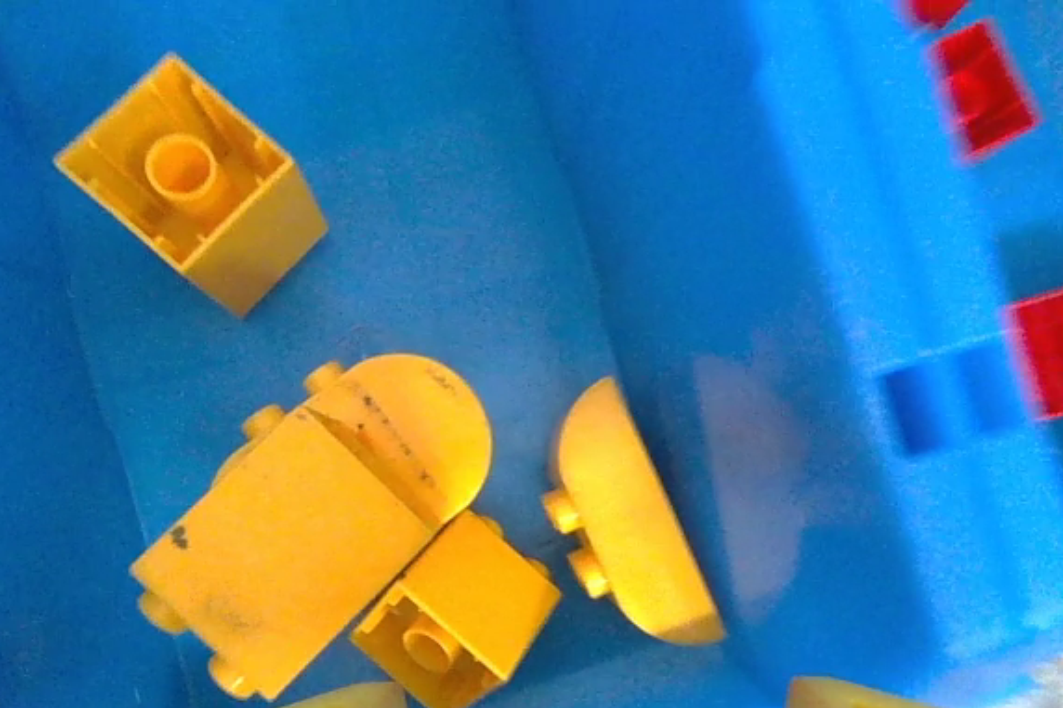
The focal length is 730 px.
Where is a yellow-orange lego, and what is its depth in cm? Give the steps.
Pixel: (175, 162)
Edges: (147, 243), (253, 125)
Apparent size = √((253 - 147)² + (243 - 125)²) = 159 px
True size ≈ 3.2 cm
Distance from the camera = focal length × true size / apparent size = 730 × 3.2 / 159 = 14.7 cm
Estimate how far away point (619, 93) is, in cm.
14.1
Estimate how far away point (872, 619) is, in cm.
10.2
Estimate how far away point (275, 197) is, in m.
0.151
